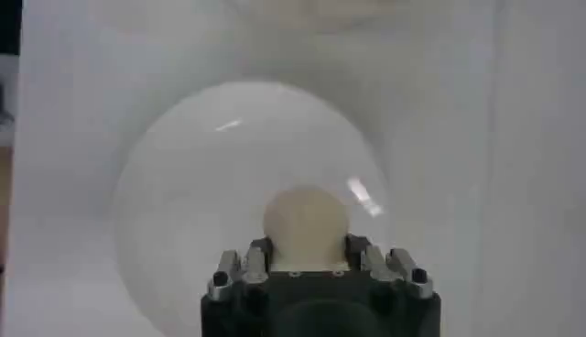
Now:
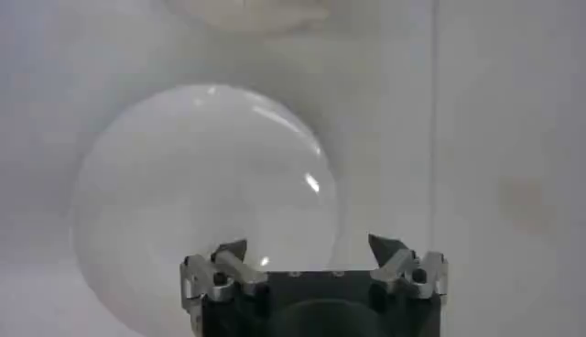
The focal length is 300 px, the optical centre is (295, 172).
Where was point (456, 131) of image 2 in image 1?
[510, 142]
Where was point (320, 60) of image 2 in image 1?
[372, 61]
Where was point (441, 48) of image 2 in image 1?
[499, 51]
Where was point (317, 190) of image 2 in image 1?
[362, 199]
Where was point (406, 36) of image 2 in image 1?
[463, 37]
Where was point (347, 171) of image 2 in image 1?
[393, 180]
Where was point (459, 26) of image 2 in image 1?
[520, 28]
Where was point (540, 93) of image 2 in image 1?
out of view
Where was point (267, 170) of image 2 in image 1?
[312, 176]
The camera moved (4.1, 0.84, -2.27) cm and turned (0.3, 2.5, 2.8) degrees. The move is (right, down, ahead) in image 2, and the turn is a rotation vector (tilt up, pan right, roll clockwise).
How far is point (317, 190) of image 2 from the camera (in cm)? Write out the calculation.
In image 1: (362, 199)
Lens distortion: small
With the camera's turn undone = (362, 199) rotated by (-0.3, -2.5, -2.8) degrees = (350, 197)
Parallax in x = 350 - 317 = 33 px
Pixels from centre = 350 - 295 = 55 px
Depth = (focal length * move right - pixels from centre * move ahead) / parallax = (300 * 4.1 - 55 * (-2.27)) / 33 = (1230 - (-124.85)) / 33 = 1354.85 / 33 = 41.1 cm
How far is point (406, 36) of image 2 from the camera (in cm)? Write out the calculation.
In image 1: (463, 37)
Lens distortion: small
With the camera's turn undone = (463, 37) rotated by (-0.3, -2.5, -2.8) degrees = (439, 34)
Parallax in x = 439 - 406 = 33 px
Pixels from centre = 439 - 295 = 144 px
Depth = (focal length * move right - pixels from centre * move ahead) / parallax = (300 * 4.1 - 144 * (-2.27)) / 33 = (1230 - (-326.88)) / 33 = 1556.88 / 33 = 47.2 cm
